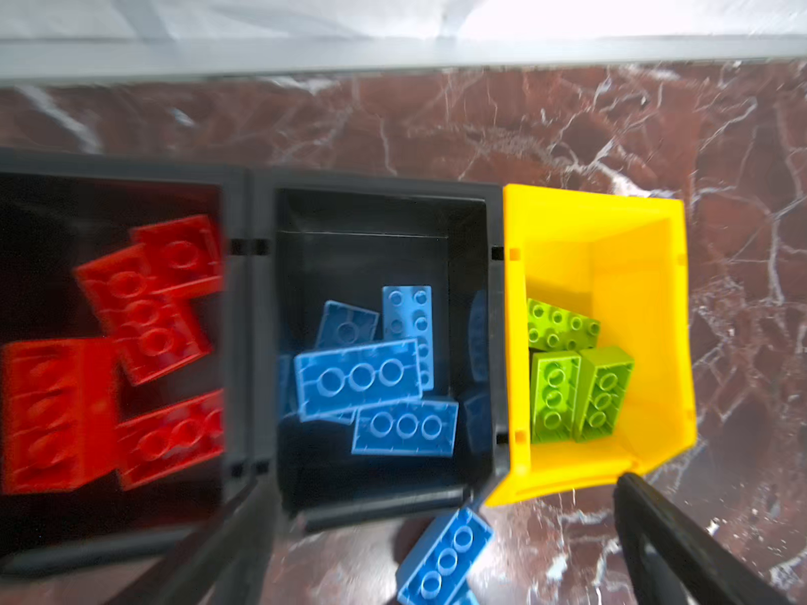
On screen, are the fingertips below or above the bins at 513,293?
below
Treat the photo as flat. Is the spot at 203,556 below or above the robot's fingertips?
below
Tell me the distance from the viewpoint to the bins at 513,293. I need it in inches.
7.0 inches
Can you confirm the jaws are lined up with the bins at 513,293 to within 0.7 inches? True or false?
false
